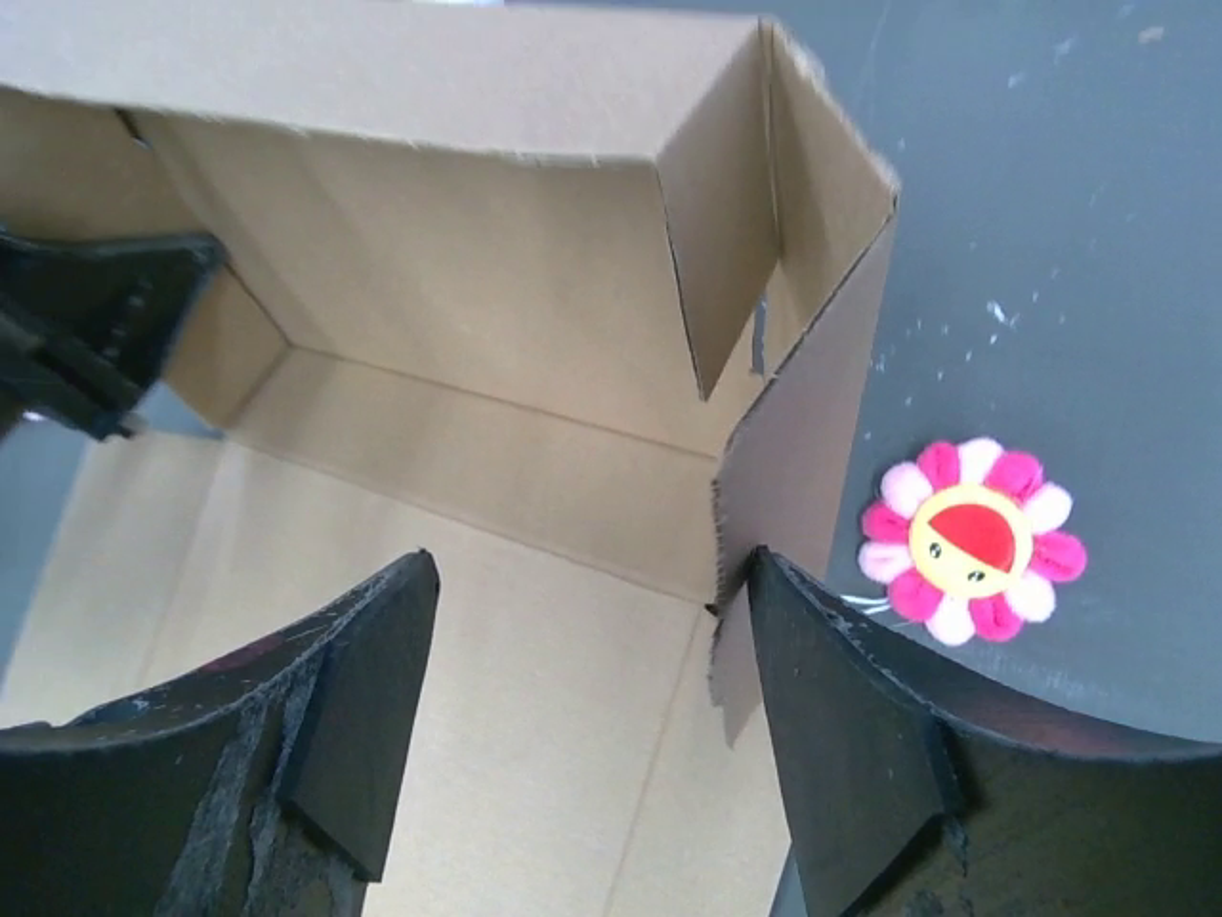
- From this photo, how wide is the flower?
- Looks like 69 millimetres.
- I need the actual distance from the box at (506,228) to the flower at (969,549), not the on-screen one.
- roughly 192 millimetres
